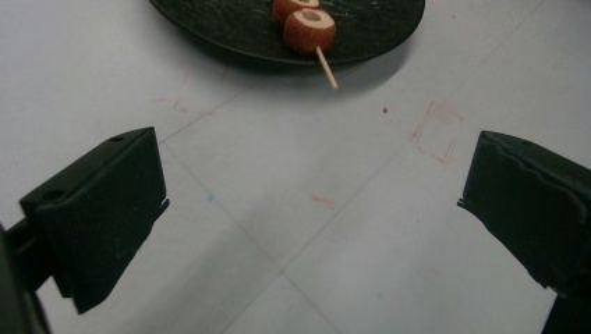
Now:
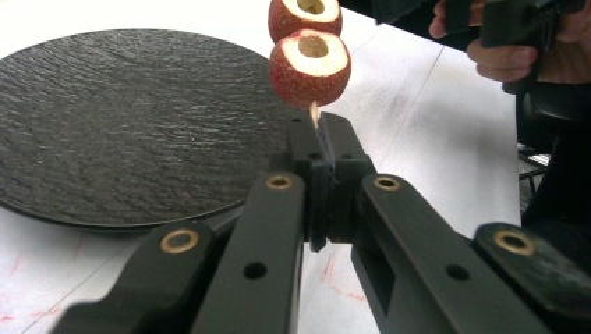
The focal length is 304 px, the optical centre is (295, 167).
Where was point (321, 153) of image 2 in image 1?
moved
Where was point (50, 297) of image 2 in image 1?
[209, 103]
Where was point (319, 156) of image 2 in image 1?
moved
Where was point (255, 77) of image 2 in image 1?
out of view
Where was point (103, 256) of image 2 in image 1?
[242, 86]
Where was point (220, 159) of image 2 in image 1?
[336, 27]
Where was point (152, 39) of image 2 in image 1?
out of view
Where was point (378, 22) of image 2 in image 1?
out of view
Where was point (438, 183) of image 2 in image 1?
[539, 90]
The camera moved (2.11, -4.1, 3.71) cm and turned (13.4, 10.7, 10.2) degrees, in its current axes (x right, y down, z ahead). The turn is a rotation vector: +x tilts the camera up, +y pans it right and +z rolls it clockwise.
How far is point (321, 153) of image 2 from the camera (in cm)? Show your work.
In image 1: it moved, so can't triangulate
Estimated depth ≈ 9.5 cm
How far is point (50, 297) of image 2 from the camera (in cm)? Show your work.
In image 1: (209, 103)
Lens distortion: small
Corrected for the turn = (209, 103) rotated by (-13.4, -10.7, -10.2) degrees = (141, 195)
Disparity in y = 195 − 297 = -102 px
Pixels from centre = 195 − 167 = 28 px
Depth = (focal length × move down − pixels from centre × move ahead) ÷ disparity = (304 × (-4.1) − 28 × 3.71) ÷ (-102) = (-1246.4 − 103.88) ÷ (-102) = -1350.28 ÷ (-102) = 13.2 cm
